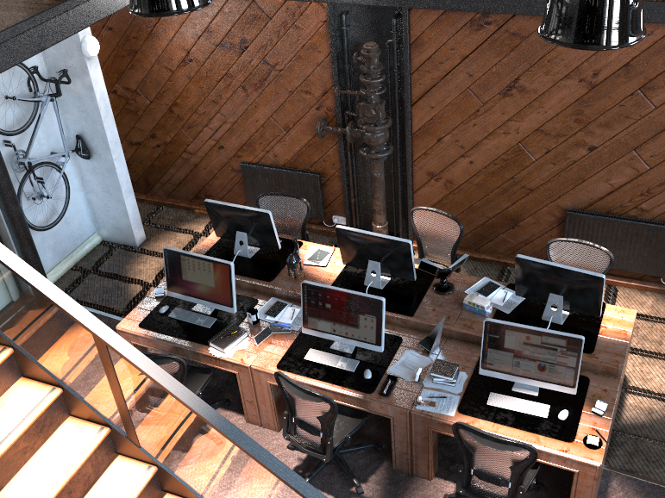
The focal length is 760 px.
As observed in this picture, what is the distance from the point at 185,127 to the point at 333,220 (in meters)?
2.05

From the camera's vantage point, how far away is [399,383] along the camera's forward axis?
231 inches

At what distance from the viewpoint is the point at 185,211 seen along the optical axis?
964cm

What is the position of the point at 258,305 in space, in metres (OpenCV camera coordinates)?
(-0.66, 0.50, 6.80)

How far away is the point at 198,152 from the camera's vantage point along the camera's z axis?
9145 millimetres

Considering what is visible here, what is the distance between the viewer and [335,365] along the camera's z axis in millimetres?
6059

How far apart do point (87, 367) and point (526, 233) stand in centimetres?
515

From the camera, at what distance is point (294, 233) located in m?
7.93

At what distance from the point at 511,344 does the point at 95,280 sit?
5006 mm

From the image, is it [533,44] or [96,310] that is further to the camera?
[96,310]

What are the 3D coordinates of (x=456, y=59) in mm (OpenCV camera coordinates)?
(1169, -1790, 7172)

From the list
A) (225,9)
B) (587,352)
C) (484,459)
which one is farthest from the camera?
(225,9)

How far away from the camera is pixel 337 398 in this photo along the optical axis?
5923 millimetres

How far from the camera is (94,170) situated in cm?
862

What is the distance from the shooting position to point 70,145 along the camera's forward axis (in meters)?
8.53

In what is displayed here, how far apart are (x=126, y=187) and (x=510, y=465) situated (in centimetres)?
547

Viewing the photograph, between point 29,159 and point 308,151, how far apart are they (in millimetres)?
2872

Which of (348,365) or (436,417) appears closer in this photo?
(436,417)

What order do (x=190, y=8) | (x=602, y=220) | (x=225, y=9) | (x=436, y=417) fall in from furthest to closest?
1. (x=225, y=9)
2. (x=602, y=220)
3. (x=436, y=417)
4. (x=190, y=8)

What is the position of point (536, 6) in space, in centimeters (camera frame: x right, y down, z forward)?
(176, -209, 656)

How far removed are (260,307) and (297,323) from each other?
432 mm

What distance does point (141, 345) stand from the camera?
6687 millimetres

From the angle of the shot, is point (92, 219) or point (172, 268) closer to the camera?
point (172, 268)
